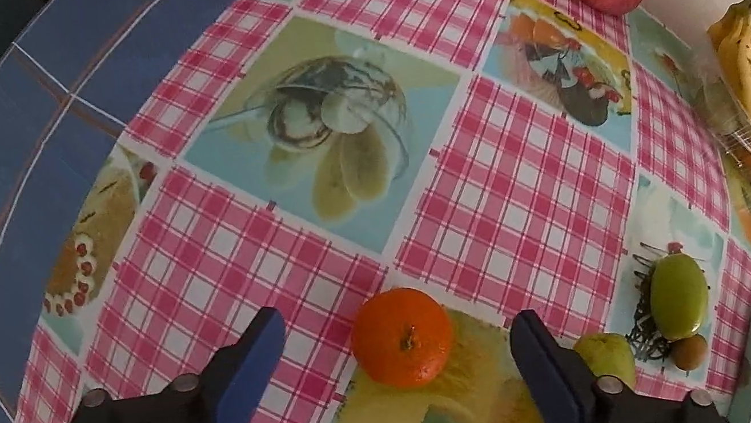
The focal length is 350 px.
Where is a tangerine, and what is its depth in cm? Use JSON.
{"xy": [402, 336], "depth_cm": 11.8}
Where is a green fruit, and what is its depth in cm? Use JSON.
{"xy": [678, 299], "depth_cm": 14.2}
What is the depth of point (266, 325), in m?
0.094
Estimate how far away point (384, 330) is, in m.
0.119
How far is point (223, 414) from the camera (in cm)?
6.1
